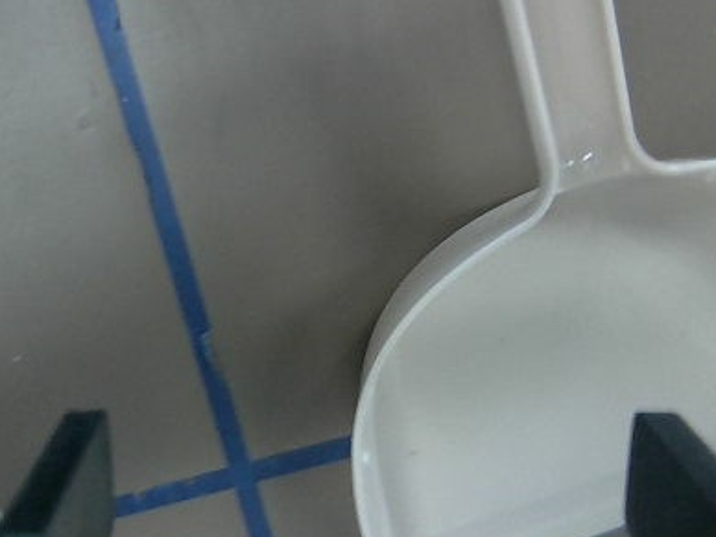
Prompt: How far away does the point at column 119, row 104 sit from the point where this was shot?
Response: 32.2 centimeters.

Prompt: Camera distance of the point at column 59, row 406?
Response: 34.2 centimeters.

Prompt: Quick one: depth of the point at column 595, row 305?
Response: 35.1 centimeters.

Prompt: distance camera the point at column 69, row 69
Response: 31.8 centimeters.

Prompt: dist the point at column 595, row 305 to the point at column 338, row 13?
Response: 15.5 centimeters.

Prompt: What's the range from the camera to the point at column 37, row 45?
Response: 31.6 centimeters.

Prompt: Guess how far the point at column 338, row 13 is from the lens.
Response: 32.4 centimeters.

